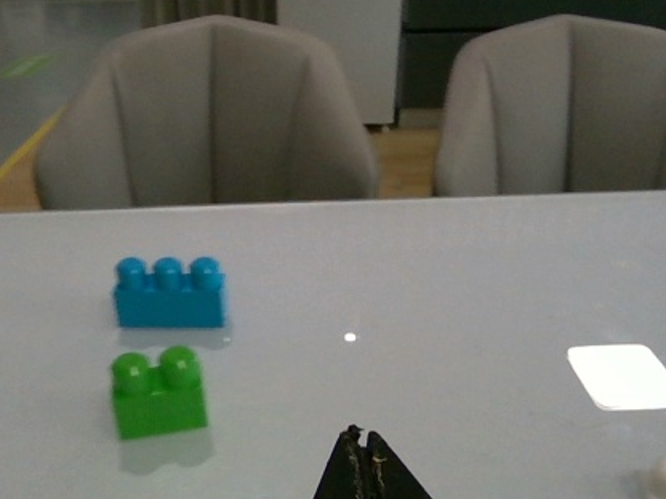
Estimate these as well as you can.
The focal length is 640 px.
Give me the range from the camera to the point at (98, 131). (Unit: centimeters) No need to be exact. Answer: 91 centimeters
Give me the range from the camera to the point at (188, 314). (Unit: centimeters) No need to be exact. Answer: 54 centimeters
Give me the range from the camera to the point at (176, 488). (Unit: centimeters) No need to be exact. Answer: 40 centimeters
Give me the range from the camera to the point at (200, 328). (Unit: centimeters) No need to be exact. Answer: 56 centimeters
Give me the range from the camera to the point at (112, 61). (Unit: centimeters) No need to be exact. Answer: 92 centimeters
